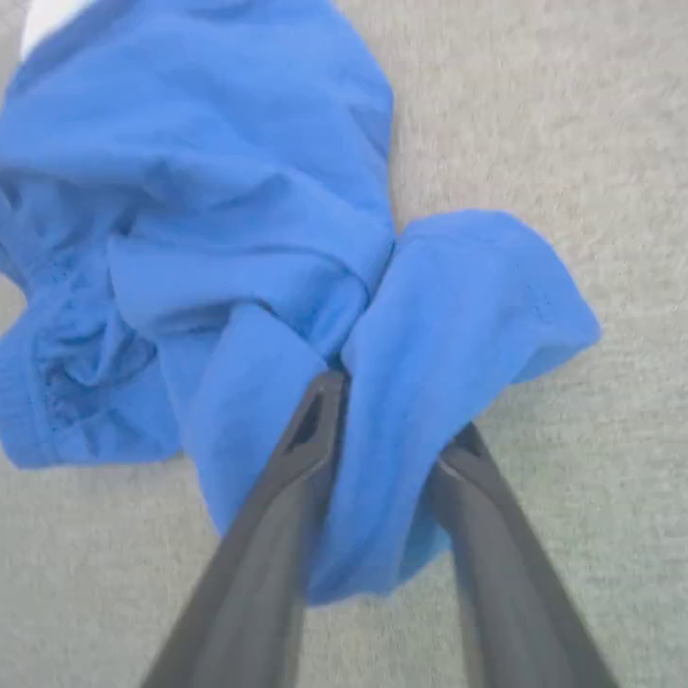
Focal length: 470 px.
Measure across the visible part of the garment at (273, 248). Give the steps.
Real size ≈ 18.0 cm
Edges: (117, 462), (390, 91)
Size in pixels = √((390 - 117)² + (462 - 91)²) = 461 px
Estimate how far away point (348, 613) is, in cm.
14.1
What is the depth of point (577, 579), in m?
0.12
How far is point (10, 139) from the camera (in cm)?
16.5
